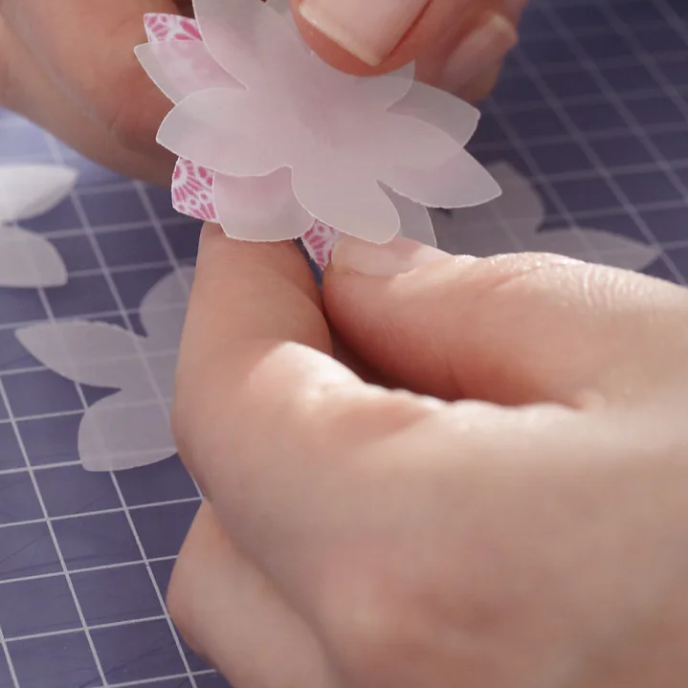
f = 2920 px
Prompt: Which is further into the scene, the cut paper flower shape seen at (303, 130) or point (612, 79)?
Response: That would be point (612, 79).

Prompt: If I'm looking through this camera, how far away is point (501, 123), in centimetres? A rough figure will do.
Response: That's 51 cm.

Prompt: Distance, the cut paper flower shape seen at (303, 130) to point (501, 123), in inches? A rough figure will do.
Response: Approximately 3 in.

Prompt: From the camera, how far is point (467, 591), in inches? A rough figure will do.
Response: Roughly 15 in from the viewpoint.

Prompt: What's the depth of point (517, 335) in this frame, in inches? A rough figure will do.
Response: Around 16 in.

